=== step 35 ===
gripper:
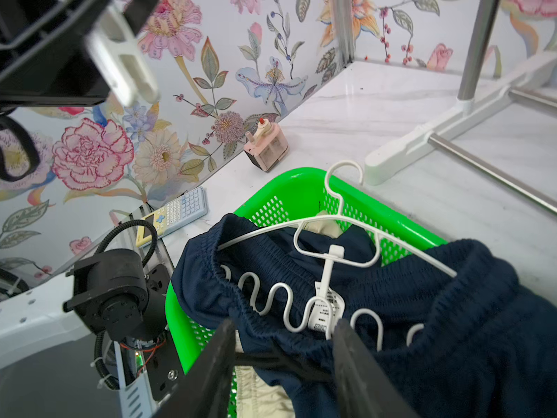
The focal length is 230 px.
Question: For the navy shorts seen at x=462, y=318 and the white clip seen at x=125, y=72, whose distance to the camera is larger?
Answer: navy shorts

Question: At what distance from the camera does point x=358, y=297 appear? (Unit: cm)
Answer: 20.2

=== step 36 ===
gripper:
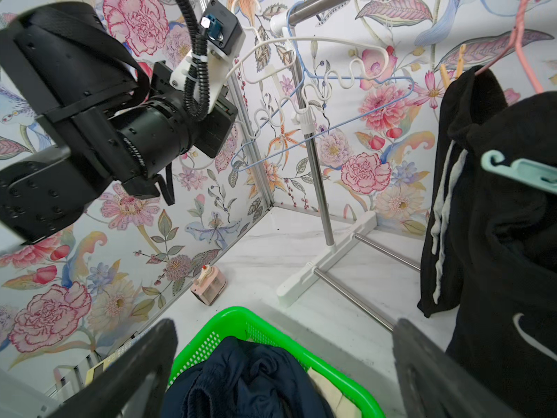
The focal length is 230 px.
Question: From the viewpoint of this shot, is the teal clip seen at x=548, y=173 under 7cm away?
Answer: No

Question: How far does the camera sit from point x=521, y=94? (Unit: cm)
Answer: 41.9

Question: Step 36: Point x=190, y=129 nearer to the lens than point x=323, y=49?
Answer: Yes

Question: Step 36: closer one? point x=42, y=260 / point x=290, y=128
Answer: point x=42, y=260

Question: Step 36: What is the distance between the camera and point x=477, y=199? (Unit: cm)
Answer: 24.3

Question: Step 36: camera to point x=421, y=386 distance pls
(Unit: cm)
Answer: 8.0

